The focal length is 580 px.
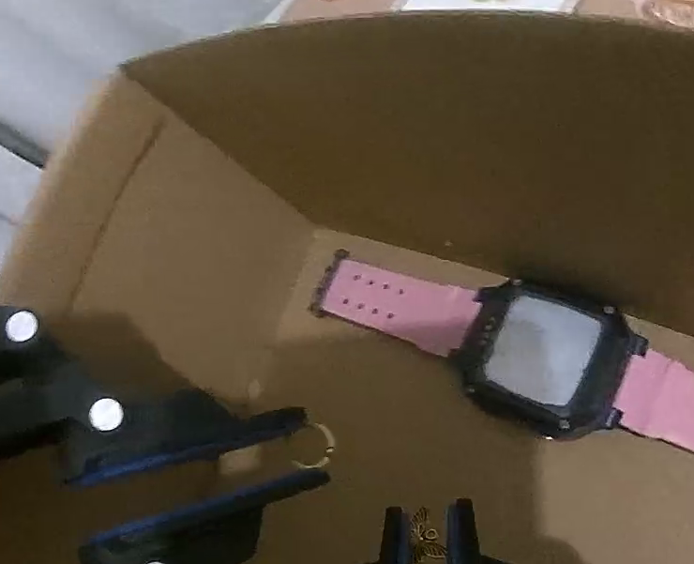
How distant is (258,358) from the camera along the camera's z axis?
23.1cm

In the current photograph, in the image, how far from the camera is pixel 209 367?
213mm

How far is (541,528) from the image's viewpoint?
148mm

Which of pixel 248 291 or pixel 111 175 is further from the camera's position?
pixel 248 291

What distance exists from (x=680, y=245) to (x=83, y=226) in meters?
0.162

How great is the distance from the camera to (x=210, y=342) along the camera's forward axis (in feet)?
0.697

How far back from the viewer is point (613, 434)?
14.7 centimetres

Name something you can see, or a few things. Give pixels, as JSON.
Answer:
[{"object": "small gold butterfly-shaped charm", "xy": [428, 536]}]

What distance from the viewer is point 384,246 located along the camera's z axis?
8.46 inches

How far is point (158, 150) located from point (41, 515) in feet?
0.411

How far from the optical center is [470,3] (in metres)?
0.257

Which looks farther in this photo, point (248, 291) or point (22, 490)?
point (248, 291)

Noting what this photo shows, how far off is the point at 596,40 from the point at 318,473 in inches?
4.30

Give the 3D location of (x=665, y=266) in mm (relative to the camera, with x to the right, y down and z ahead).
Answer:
(74, -6, 121)

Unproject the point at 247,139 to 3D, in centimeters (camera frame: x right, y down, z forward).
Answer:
(-3.2, -4.6, 17.9)

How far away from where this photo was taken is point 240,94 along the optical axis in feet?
0.487

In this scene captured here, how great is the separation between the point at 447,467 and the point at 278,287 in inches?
3.98

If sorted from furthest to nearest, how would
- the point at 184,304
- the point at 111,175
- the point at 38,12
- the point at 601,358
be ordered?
the point at 38,12 > the point at 184,304 > the point at 111,175 > the point at 601,358
